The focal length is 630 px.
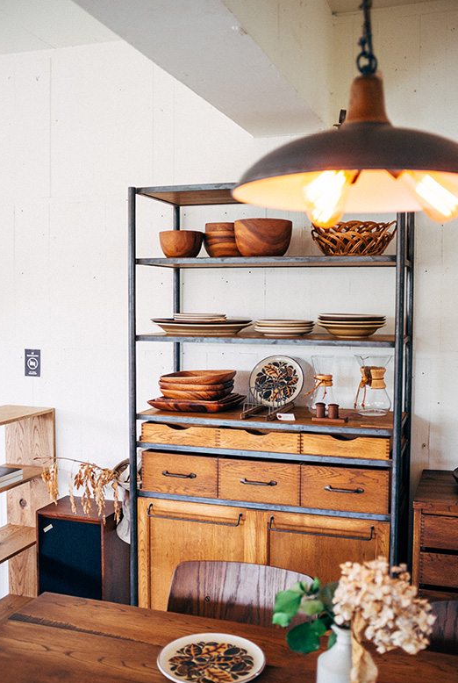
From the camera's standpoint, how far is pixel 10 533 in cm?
321

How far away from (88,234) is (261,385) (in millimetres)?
1195

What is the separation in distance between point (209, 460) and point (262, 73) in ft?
4.73

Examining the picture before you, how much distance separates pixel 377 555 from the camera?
233 centimetres

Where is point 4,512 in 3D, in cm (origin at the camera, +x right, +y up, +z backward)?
(-120, -91, -337)

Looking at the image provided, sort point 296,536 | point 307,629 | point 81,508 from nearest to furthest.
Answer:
point 307,629 → point 296,536 → point 81,508

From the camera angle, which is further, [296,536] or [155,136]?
[155,136]

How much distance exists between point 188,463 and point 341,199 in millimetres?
1622

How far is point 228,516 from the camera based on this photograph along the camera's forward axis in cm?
251

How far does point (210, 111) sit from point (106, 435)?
5.46 feet

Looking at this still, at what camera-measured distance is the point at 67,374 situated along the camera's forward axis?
129 inches

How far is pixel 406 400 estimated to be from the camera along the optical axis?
8.95 ft

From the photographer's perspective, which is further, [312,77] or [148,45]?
[312,77]

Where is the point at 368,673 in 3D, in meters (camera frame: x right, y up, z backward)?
(0.24, -0.57, -1.09)

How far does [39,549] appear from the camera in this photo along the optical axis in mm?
2895

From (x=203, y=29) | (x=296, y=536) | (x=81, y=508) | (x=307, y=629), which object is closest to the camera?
(x=307, y=629)

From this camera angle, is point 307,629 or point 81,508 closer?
point 307,629

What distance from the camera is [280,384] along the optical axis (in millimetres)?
2796

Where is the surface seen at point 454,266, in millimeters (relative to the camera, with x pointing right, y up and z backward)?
(958, 320, -2695)

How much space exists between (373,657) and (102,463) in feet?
6.77

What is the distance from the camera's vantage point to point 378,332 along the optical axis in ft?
9.34

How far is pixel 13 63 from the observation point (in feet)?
10.8

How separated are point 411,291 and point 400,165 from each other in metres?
1.91
